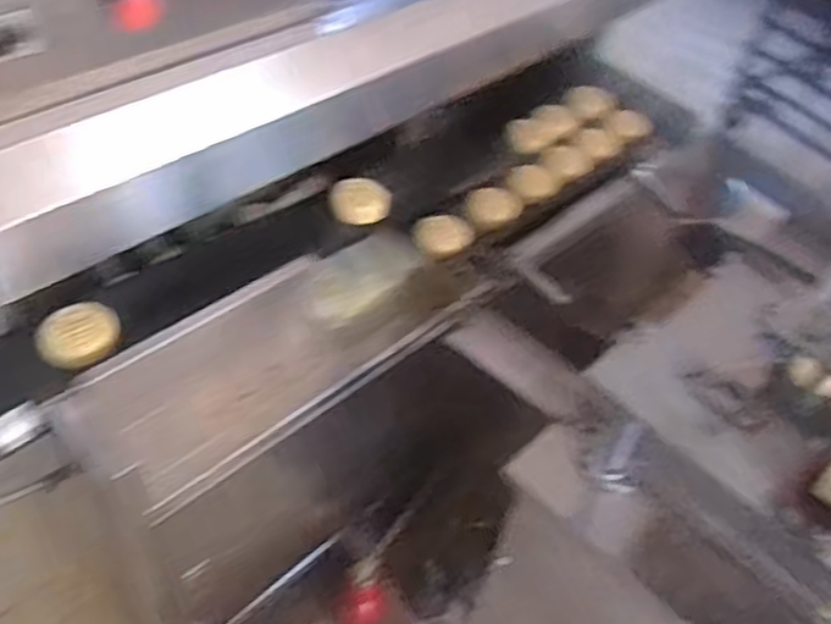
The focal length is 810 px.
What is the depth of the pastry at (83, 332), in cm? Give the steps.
Edge pixels: (34, 335), (121, 335)
True size ≈ 9.4 cm
Apparent size = 121 - 34 = 87 px
Depth = focal length · true size / apparent size = 810 · 9.4 / 87 = 87.5 cm
